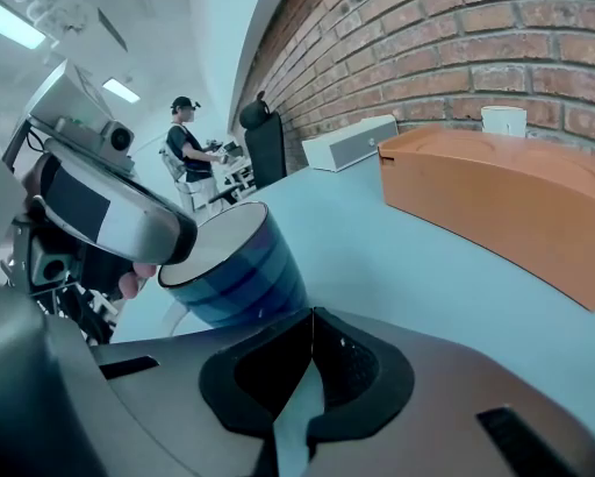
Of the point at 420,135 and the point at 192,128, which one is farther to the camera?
the point at 192,128

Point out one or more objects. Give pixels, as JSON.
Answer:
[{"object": "blue-striped cup", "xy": [238, 267]}]

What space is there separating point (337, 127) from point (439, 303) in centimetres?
71.2

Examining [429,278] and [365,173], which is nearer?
[429,278]

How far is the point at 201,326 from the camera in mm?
171

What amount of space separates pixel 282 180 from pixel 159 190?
4534 millimetres

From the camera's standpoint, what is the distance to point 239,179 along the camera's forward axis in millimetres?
1587

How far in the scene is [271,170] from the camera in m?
1.015

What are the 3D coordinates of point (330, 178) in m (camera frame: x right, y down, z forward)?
(0.072, -0.131, 0.367)

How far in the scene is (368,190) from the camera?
0.260 metres

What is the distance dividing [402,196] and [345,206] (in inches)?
3.50

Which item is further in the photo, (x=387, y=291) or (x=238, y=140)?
(x=238, y=140)

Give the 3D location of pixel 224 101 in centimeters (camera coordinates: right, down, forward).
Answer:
(-91.5, -163.1, 171.3)

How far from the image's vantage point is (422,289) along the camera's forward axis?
0.372ft

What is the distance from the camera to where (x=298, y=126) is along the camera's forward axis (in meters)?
0.883

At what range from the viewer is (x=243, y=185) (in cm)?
158.8

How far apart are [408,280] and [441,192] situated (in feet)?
0.279

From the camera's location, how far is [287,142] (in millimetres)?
1152
